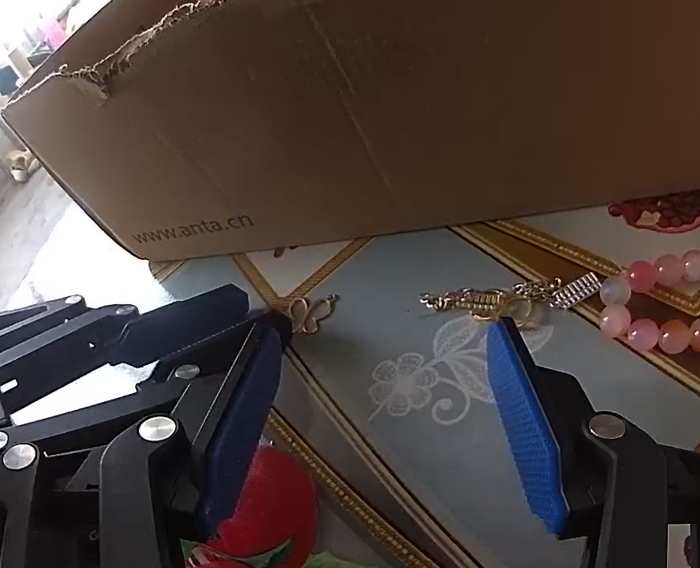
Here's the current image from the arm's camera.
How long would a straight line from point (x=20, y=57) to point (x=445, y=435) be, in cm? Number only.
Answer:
189.0
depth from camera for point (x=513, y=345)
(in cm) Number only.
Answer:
10.4
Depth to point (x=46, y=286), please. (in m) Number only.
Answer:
0.288
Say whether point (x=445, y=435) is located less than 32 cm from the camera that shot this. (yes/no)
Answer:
yes
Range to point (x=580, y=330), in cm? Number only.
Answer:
13.8
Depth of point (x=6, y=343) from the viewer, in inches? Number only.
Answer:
5.7
